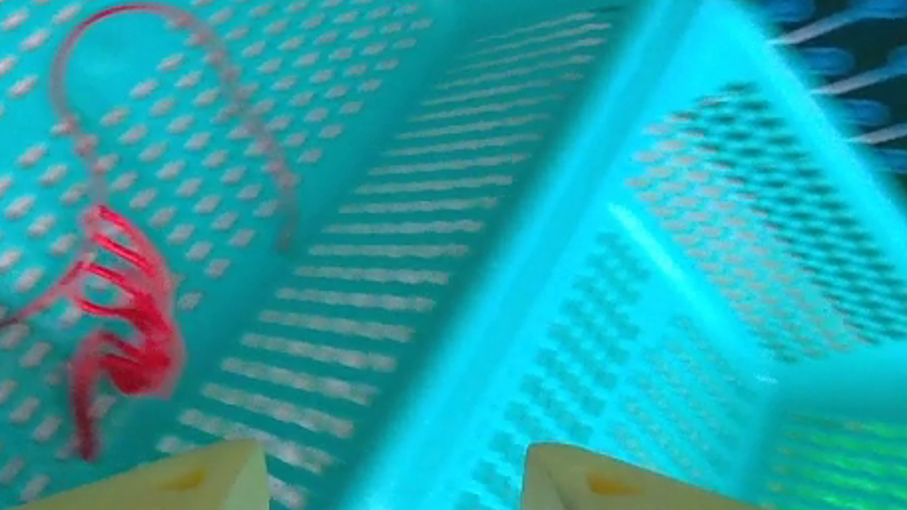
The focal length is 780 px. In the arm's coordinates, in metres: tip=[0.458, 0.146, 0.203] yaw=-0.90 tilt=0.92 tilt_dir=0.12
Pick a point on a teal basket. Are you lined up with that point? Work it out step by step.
Teal basket: pixel (591, 226)
Spot straight below the gripper: (62, 435)
Gap right in the picture ≈ 0.127 m
Gap up in the picture ≈ 0.064 m
Picture right, in the arm's axes = (cos(yaw), sin(yaw)) = (cos(-0.90), sin(-0.90)) = (0.622, -0.783)
Picture up, in the arm's axes = (-sin(yaw), cos(yaw)) = (0.783, 0.622)
Move = gap right × picture right + gap up × picture up = 0.127 × (0.622, -0.783) + 0.064 × (0.783, 0.622) = (0.129, -0.060) m
Target = tip + move = (0.458, 0.146) + (0.129, -0.060) = (0.587, 0.086) m
Length of the move = √(0.129² + (-0.060)²) = 0.142 m
Lined up (within 0.02 m)? 0.142 ≥ 0.02, so no
